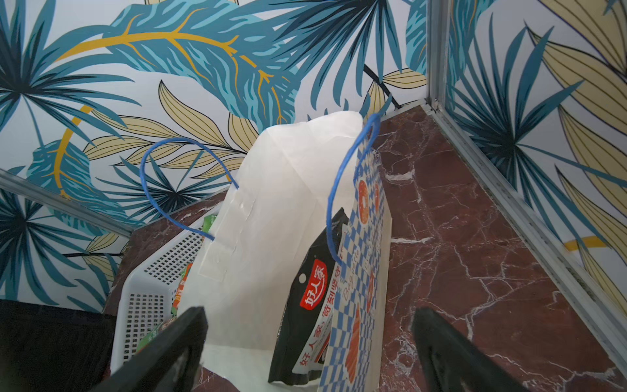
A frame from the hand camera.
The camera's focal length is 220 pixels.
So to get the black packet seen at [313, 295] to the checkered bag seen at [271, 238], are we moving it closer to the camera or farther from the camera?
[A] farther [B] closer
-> [A] farther
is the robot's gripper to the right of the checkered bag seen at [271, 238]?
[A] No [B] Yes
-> [B] Yes
